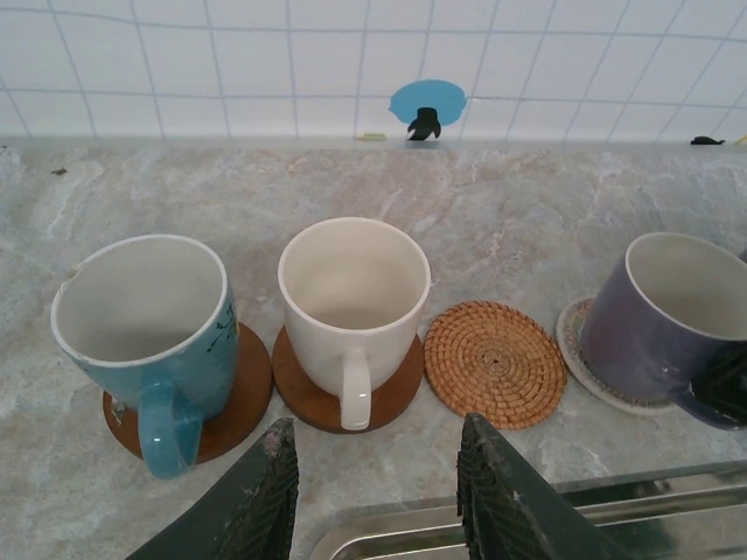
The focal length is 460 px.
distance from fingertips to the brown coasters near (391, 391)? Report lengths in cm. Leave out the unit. 22.4
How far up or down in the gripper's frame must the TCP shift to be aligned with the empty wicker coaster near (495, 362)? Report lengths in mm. down: 138
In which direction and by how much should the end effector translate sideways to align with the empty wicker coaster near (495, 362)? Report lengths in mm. right: 90
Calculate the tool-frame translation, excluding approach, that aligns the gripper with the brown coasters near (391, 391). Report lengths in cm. right: 1.1, down: 13.8
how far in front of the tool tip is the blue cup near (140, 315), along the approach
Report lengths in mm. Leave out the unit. 161
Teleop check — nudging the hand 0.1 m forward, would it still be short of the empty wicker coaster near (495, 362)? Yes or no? Yes.
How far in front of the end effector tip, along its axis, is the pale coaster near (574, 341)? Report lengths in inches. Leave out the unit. 8.9
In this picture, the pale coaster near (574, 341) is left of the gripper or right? right
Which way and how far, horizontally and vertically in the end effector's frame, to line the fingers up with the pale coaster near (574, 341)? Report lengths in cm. right: 15.6, down: 13.1
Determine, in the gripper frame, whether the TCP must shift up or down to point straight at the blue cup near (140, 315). down
